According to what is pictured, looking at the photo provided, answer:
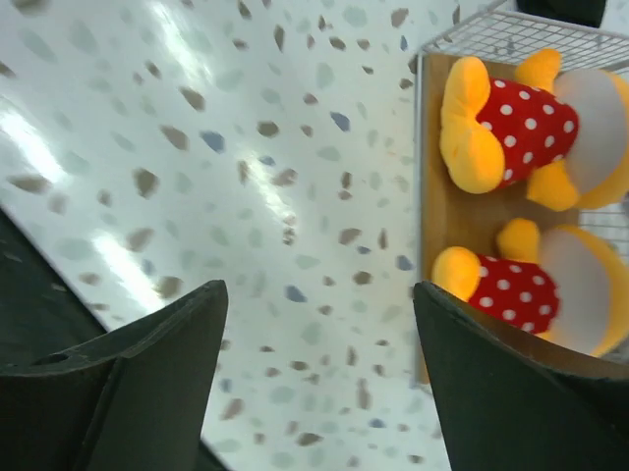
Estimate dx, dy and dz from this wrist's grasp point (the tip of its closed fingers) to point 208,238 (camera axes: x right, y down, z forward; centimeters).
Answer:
(-8.4, -2.0, 14.0)

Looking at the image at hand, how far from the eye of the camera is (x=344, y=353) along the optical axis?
1.102 feet

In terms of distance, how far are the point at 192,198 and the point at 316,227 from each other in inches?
3.90

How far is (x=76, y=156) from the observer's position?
256mm

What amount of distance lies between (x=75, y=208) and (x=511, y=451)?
0.927 feet

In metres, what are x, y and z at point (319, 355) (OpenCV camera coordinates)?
(-0.002, 0.097, 0.328)

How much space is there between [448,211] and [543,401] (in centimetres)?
29.4

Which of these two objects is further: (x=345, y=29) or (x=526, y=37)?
(x=526, y=37)

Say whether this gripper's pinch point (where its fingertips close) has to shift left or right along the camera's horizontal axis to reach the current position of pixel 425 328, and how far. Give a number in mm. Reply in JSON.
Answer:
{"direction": "right", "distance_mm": 37}

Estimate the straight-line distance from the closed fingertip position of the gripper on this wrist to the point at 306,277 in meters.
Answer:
0.169

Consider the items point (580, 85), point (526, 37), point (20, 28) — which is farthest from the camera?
point (526, 37)

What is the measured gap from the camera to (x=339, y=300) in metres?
0.329

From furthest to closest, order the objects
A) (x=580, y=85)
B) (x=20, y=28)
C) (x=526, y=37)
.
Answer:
(x=526, y=37) > (x=580, y=85) > (x=20, y=28)

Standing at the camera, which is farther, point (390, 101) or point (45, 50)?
point (390, 101)

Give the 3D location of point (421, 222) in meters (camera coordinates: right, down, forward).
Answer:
(0.088, -0.017, 0.345)

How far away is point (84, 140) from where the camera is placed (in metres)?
0.257

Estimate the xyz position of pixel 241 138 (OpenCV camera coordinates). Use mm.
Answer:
(-61, -77, 290)

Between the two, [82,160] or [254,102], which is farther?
[254,102]

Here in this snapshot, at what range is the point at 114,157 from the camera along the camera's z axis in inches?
10.40

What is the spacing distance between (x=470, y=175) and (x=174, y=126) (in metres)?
0.213

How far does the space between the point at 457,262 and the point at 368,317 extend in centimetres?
9.3

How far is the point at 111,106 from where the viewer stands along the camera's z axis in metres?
0.261

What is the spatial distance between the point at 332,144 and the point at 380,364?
0.198m

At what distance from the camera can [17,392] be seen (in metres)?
0.048

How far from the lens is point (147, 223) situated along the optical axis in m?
0.275

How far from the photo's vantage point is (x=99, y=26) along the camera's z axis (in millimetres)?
254

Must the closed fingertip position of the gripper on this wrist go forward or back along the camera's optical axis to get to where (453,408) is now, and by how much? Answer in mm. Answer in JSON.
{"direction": "back", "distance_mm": 44}
